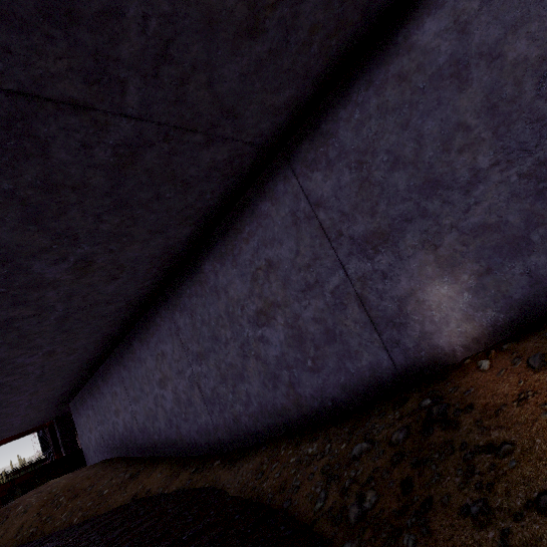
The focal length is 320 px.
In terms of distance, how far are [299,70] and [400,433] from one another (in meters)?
3.22

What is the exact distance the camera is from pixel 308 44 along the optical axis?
2778 mm

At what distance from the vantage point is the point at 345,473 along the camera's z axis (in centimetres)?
268

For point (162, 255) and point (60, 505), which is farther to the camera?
point (60, 505)

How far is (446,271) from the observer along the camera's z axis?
2811 mm

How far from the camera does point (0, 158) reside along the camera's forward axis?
97.7 inches

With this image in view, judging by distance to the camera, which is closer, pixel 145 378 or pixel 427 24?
pixel 427 24

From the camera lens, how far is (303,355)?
4.09 metres

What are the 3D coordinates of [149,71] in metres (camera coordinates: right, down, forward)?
(-0.89, -1.44, 2.39)

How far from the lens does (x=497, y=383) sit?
212 cm

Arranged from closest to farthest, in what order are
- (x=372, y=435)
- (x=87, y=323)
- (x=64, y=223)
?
1. (x=372, y=435)
2. (x=64, y=223)
3. (x=87, y=323)

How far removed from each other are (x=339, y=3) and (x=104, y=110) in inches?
77.6

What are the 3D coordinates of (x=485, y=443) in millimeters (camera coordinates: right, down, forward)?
(1234, 992, 1818)

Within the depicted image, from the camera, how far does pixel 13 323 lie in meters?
4.98

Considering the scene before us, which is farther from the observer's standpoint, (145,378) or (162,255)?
(145,378)

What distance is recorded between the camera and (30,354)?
6.52m

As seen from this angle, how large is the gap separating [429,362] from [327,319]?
1167mm

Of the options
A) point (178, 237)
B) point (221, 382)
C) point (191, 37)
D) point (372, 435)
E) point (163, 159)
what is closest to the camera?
point (191, 37)

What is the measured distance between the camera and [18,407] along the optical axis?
10551 mm

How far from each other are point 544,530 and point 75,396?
624 inches

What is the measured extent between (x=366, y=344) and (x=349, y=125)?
226 cm

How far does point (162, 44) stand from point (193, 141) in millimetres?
955

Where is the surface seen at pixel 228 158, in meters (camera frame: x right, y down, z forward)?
(-0.50, -1.27, 3.64)
